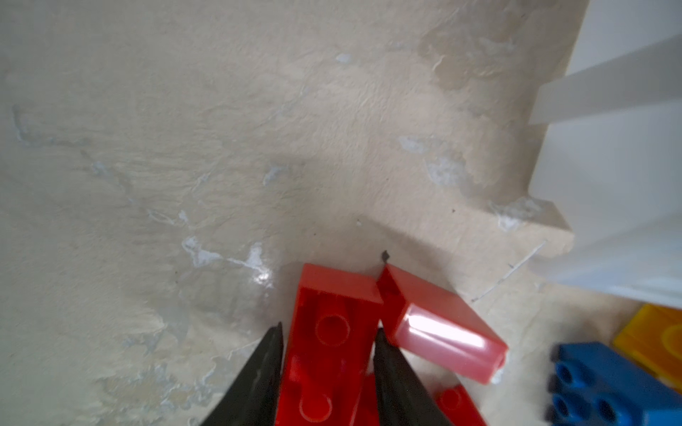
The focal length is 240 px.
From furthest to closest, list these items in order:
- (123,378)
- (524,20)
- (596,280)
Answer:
(123,378) > (524,20) > (596,280)

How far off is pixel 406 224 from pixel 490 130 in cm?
5.0

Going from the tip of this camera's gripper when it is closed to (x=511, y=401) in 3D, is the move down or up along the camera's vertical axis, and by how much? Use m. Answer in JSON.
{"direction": "down", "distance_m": 0.038}

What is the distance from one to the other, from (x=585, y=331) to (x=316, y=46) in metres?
0.169

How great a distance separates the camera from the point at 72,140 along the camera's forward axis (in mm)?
100

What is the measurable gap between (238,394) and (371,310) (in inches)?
1.73

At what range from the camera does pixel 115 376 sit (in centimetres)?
11.5

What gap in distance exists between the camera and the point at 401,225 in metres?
0.104

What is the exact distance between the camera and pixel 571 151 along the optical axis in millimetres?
83

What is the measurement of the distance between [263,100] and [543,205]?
0.126m

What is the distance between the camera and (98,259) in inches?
4.22

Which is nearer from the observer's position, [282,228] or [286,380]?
[286,380]

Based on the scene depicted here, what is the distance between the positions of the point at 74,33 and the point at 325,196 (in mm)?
116

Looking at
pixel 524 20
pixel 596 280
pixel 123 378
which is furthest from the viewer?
pixel 123 378

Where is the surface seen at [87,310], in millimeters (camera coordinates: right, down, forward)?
(-112, 45, 111)

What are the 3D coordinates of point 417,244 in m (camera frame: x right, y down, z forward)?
(0.039, 0.016, 0.105)

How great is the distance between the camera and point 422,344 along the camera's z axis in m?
0.078

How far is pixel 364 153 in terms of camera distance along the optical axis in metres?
0.100

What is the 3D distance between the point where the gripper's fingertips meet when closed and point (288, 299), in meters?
0.026

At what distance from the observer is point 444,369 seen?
11.4cm

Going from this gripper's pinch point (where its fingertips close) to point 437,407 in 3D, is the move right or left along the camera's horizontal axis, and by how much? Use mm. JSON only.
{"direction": "right", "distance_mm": 27}

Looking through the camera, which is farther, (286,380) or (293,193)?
(293,193)

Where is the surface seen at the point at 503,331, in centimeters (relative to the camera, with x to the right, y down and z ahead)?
(8.1, 5.4, 11.2)

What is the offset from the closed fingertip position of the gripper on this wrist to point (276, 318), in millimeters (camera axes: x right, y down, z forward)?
(-24, -2, 17)

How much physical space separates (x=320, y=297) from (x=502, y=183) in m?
0.088

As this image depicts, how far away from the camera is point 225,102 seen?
0.098 m
